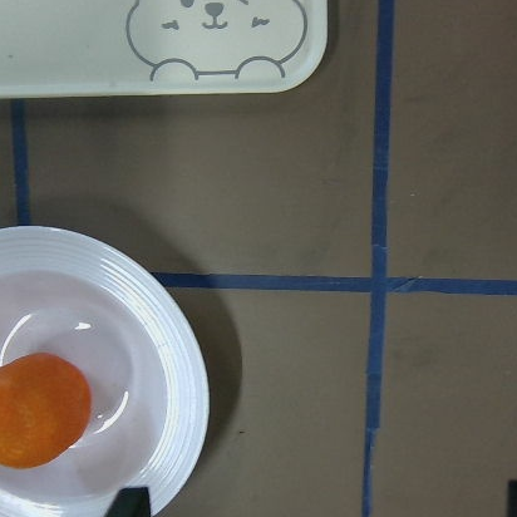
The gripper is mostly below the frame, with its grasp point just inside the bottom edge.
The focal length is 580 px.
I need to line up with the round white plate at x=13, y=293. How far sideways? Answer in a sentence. Measured left/right from the fingertips, the round white plate sits 7.7 in left.
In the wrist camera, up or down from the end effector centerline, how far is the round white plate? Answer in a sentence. Measured in the wrist cam image, the round white plate's vertical distance from the end effector's aim line is 1.3 in up.
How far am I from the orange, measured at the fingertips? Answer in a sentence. Measured from the fingertips, the orange is 10.2 in away.
